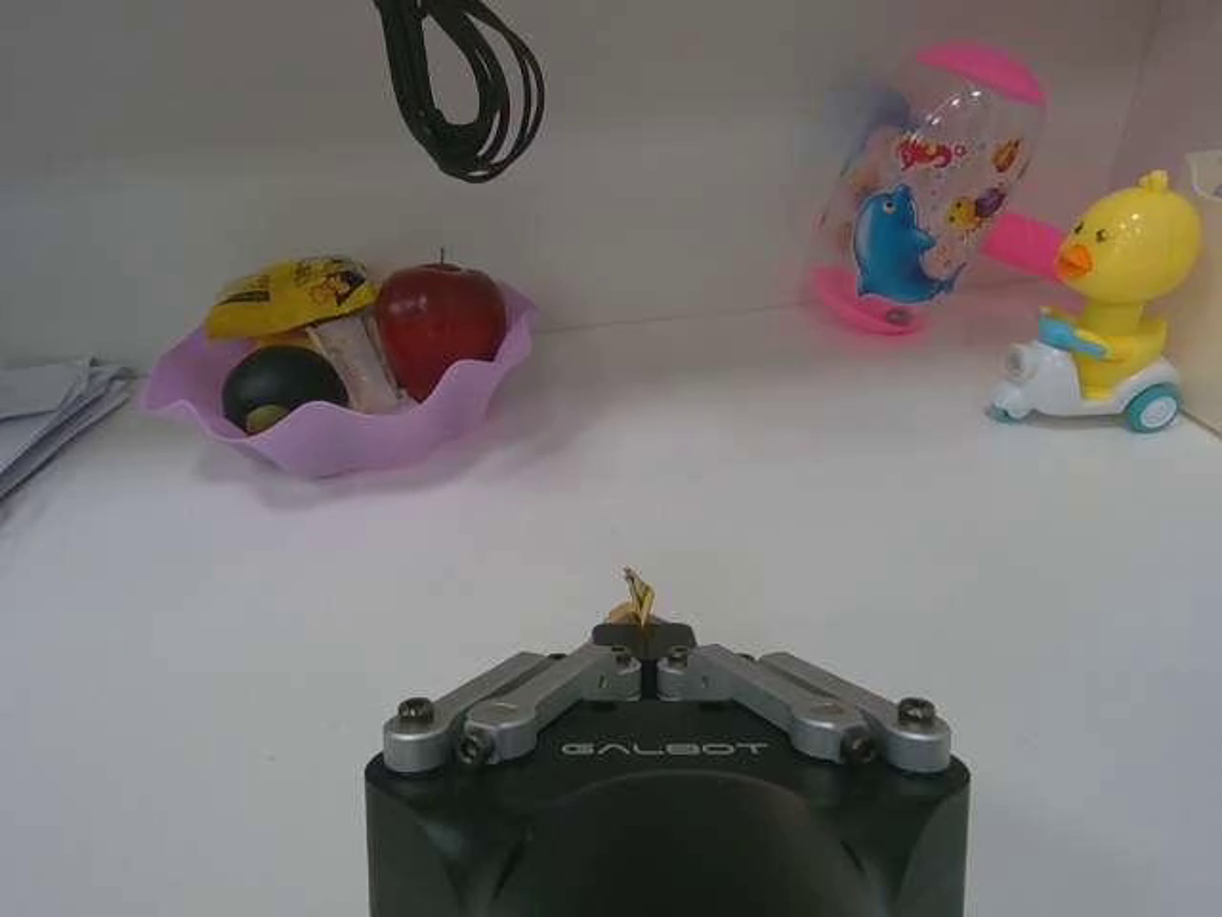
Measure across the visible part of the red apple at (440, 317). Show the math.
Physical size ≈ 7.4 cm
Edges: (384, 351), (496, 284)
Size in pixels = √((496 - 384)² + (351 - 284)²) = 131 px
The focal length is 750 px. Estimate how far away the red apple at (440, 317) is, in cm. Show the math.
Distance from the camera = focal length · physical size / size in pixels = 750 · 7.4 / 131 = 42.4 cm
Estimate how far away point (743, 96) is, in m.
0.488
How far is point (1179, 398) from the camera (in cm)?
39.3
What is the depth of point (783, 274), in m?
0.556
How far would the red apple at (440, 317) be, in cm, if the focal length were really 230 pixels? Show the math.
Distance from the camera = focal length · physical size / size in pixels = 230 · 7.4 / 131 = 13.0 cm
